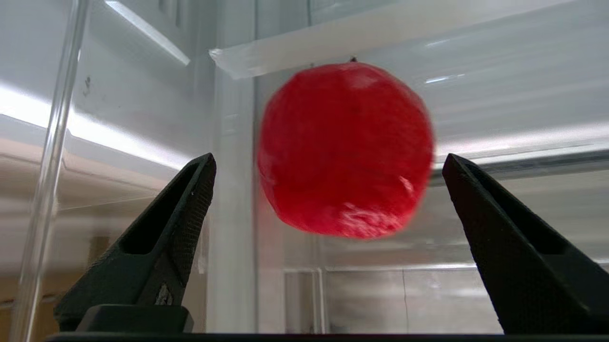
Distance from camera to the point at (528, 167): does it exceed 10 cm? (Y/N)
Y
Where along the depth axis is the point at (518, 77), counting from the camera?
It's roughly 19.4 cm from the lens.
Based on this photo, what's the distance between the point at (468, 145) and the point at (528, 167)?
They're about 4.2 cm apart.
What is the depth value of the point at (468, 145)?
Close to 21.5 cm.
